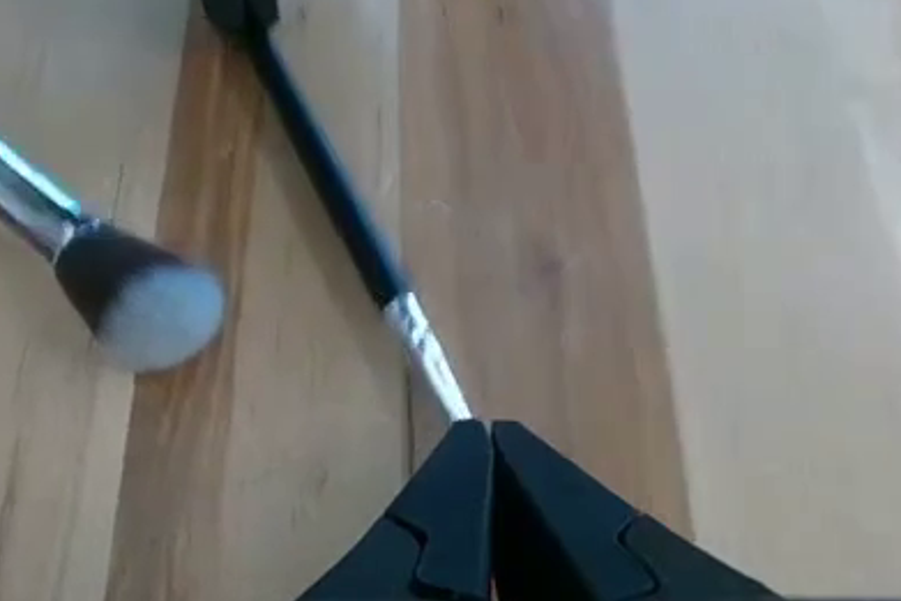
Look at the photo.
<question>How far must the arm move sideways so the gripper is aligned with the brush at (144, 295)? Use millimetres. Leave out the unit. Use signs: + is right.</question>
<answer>-55</answer>
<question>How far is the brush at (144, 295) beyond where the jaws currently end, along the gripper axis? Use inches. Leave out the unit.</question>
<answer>0.6</answer>
